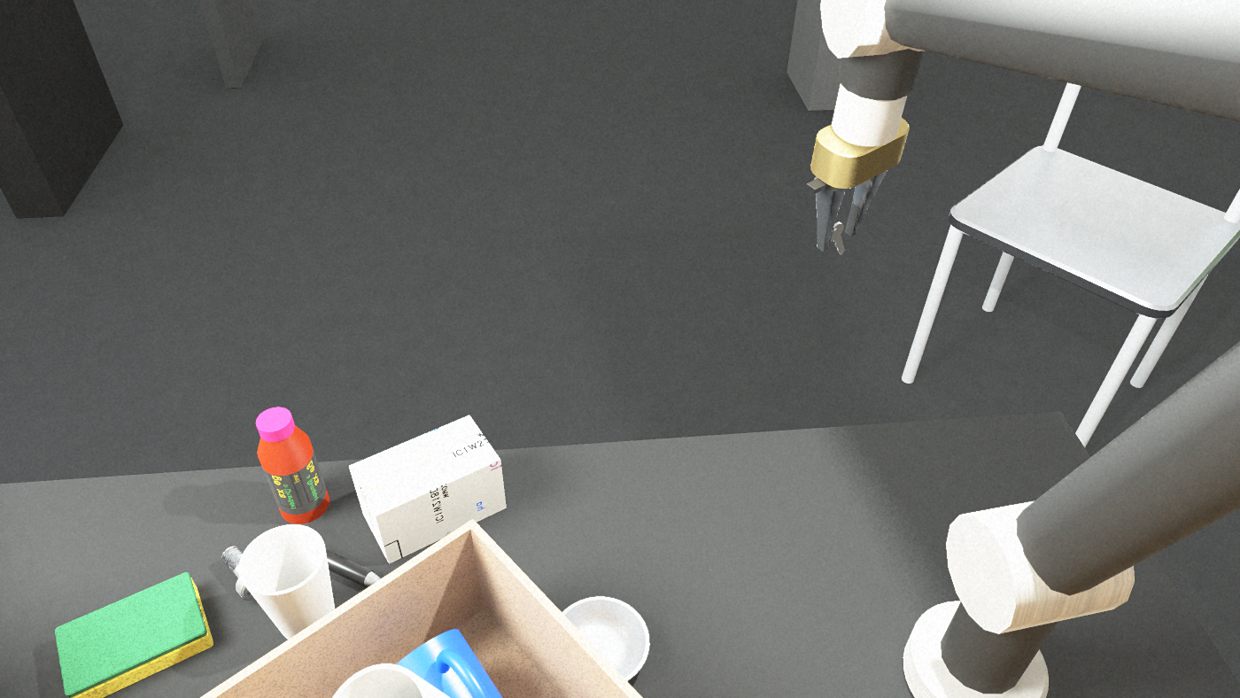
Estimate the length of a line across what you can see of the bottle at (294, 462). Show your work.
Physical size ≈ 4.4 cm
Edges: (266, 474), (314, 455)
Size in pixels = sqrt((314 - 266)^2 + (474 - 455)^2) = 52 px
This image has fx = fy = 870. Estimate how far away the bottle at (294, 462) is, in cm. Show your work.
Depth = focal length * physical size / size in pixels = 870 * 4.4 / 52 = 73.6 cm
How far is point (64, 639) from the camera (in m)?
0.714
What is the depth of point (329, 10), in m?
3.640
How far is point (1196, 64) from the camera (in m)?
0.391
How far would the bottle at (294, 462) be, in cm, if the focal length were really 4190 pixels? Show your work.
Depth = focal length * physical size / size in pixels = 4190 * 4.4 / 52 = 354.5 cm
